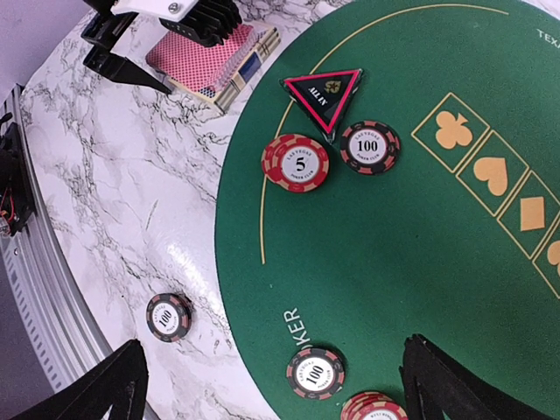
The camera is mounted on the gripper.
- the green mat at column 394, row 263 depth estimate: 7.6 inches
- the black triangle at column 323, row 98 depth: 8.5 inches
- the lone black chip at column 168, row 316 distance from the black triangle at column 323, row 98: 8.2 inches
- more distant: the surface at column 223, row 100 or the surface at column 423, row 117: the surface at column 223, row 100
